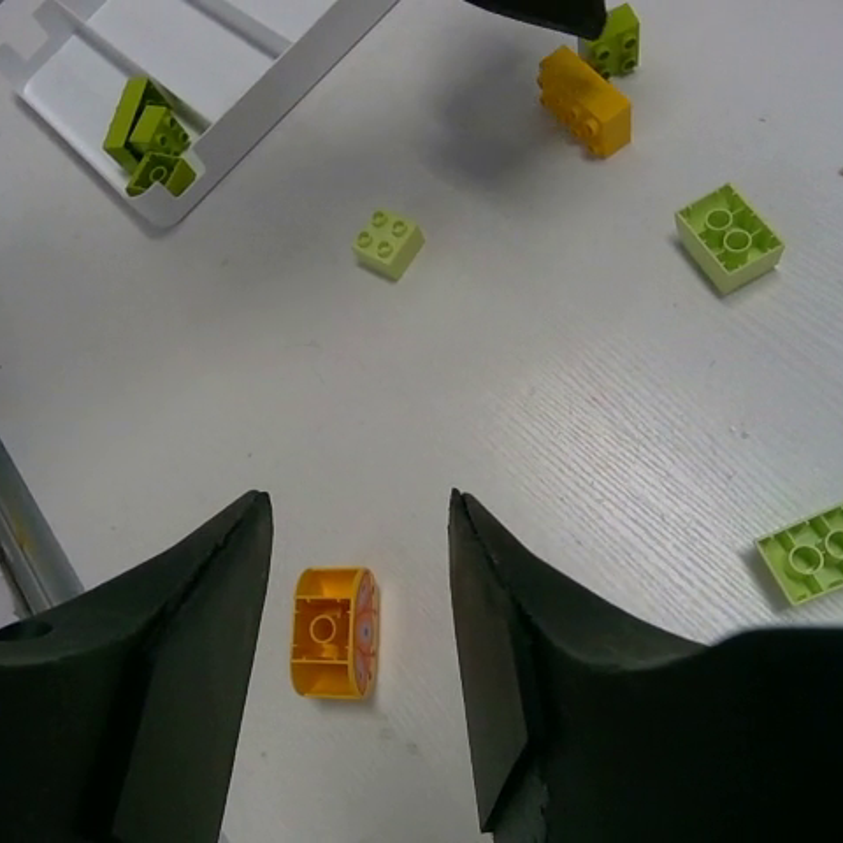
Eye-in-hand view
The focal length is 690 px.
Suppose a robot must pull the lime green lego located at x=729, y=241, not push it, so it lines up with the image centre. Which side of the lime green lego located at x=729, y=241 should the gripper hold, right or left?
left

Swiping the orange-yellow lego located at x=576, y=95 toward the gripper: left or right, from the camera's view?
left

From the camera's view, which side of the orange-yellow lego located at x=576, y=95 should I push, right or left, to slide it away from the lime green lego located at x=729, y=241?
right

